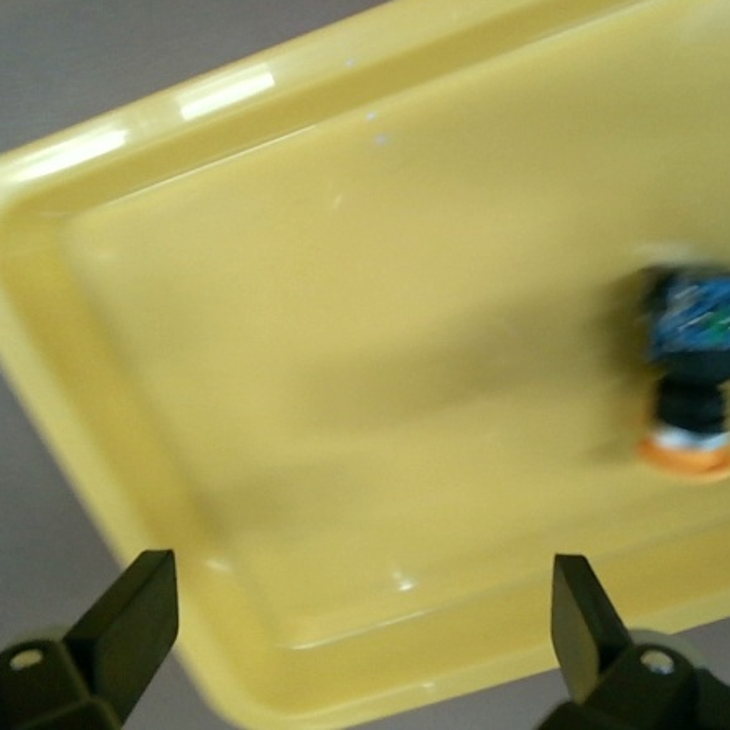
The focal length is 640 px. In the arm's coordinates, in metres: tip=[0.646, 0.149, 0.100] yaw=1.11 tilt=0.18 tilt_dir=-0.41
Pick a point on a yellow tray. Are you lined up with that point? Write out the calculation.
Yellow tray: at (301, 304)
Where the gripper would land: (382, 408)
Gap right in the picture ≈ -0.030 m
Gap up in the picture ≈ 0.044 m
Picture right, in the arm's axes = (cos(yaw), sin(yaw)) = (cos(1.11), sin(1.11)) = (0.445, 0.896)
Picture up, in the arm's axes = (-sin(yaw), cos(yaw)) = (-0.896, 0.445)
Move = gap right · picture right + gap up · picture up = -0.030 · (0.445, 0.896) + 0.044 · (-0.896, 0.445) = (-0.053, -0.007) m
Target = tip + move = (0.646, 0.149) + (-0.053, -0.007) = (0.593, 0.142) m
Distance to move = √((-0.053)² + (-0.007)²) = 0.053 m
Lined up (within 0.02 m)? 0.053 ≥ 0.02, so no
